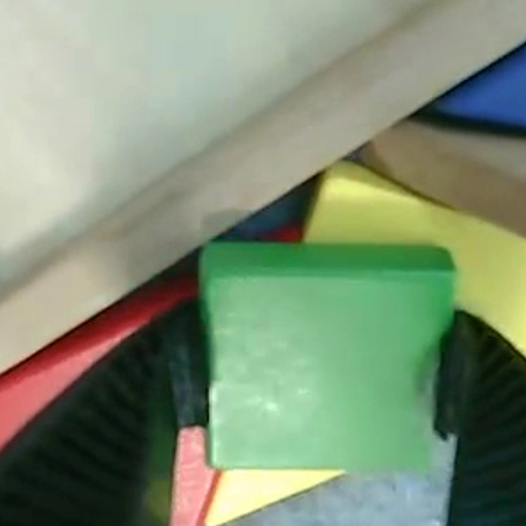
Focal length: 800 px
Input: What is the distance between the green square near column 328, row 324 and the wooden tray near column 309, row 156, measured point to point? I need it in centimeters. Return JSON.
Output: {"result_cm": 2.3}
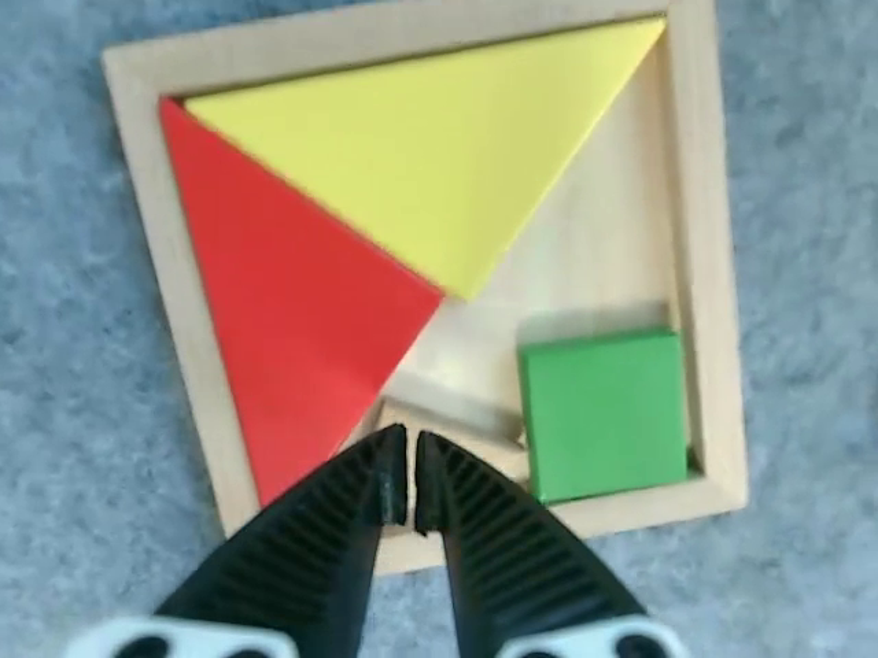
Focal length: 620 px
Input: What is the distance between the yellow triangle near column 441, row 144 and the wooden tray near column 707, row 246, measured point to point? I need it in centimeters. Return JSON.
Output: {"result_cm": 6.1}
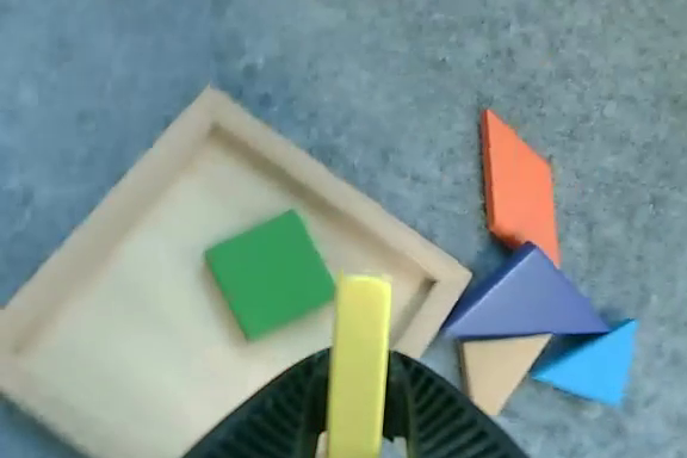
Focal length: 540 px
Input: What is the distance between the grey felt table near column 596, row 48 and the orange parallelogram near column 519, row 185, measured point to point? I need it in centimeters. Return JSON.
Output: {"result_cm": 8.5}
